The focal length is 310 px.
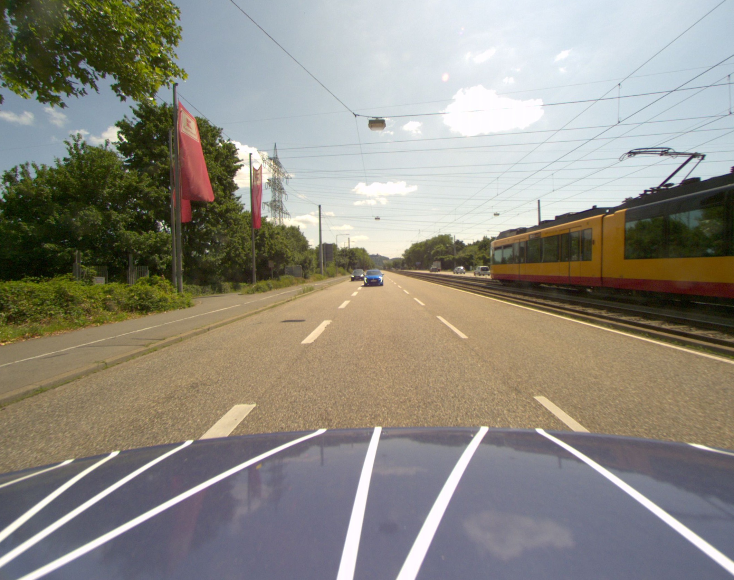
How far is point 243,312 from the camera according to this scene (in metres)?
12.7

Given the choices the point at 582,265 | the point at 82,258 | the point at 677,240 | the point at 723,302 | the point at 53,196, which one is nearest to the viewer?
the point at 723,302

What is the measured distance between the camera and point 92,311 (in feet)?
33.8

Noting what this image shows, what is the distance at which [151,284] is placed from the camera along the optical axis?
13.3 metres

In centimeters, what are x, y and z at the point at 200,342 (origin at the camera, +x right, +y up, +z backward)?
(-407, -127, -799)

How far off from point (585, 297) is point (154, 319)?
56.8 ft

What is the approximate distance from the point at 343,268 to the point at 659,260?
6591cm

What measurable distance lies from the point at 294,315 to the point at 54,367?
6.69 m

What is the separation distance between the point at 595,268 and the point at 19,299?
746 inches

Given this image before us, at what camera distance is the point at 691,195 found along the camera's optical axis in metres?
8.40

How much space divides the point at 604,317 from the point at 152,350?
12370 millimetres

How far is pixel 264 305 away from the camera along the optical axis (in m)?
14.7

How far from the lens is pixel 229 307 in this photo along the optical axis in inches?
558

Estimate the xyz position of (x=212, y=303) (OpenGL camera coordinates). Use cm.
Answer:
(-783, -64, -1639)

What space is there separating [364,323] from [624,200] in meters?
11.4

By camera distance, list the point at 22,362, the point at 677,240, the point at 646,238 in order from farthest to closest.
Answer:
the point at 646,238 > the point at 677,240 > the point at 22,362

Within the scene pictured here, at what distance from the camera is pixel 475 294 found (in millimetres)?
16481

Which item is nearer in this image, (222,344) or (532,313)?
(222,344)

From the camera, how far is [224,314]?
40.3ft

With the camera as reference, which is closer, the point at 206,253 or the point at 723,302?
the point at 723,302

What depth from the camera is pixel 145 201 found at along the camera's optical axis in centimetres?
2016

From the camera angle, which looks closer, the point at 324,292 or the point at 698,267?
the point at 698,267

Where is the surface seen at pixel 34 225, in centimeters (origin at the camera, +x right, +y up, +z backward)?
(-1904, 375, -1859)
